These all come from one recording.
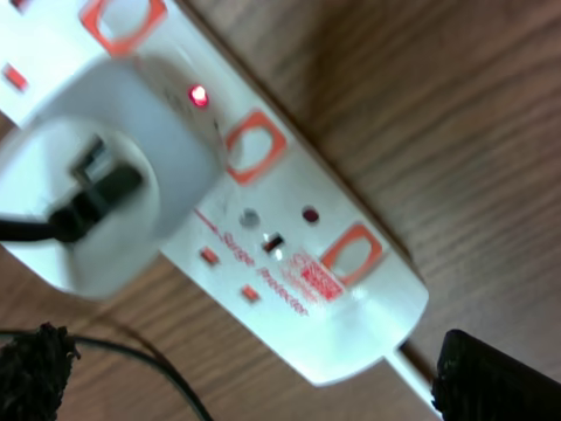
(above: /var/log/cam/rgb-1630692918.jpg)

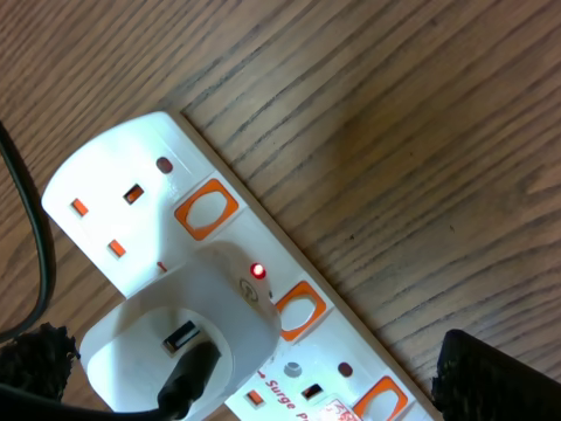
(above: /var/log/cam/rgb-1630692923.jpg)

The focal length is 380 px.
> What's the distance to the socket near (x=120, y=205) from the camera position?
14.7 cm or so.
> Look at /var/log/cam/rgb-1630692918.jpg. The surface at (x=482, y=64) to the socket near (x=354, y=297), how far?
I'd say 9.4 cm.
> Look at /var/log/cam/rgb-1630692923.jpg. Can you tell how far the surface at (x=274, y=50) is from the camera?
It's roughly 15.4 cm from the lens.
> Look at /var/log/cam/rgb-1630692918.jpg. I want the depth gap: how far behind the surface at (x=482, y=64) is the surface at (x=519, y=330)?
About 5.1 cm.
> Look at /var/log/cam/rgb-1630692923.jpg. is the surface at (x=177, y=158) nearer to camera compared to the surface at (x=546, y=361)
Yes
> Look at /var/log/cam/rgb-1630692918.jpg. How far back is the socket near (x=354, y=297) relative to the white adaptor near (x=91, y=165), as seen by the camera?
5.6 cm more distance.
